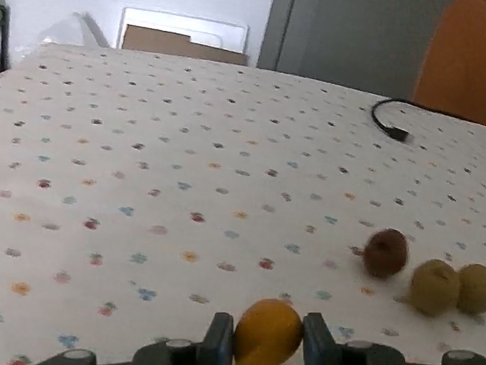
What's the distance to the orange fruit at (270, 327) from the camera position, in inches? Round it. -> 6 inches
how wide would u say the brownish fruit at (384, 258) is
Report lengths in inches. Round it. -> 1 inch
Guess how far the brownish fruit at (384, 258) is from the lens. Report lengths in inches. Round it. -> 9 inches
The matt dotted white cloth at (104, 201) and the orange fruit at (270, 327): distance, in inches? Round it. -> 5 inches
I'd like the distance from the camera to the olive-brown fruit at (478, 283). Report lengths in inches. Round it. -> 9 inches
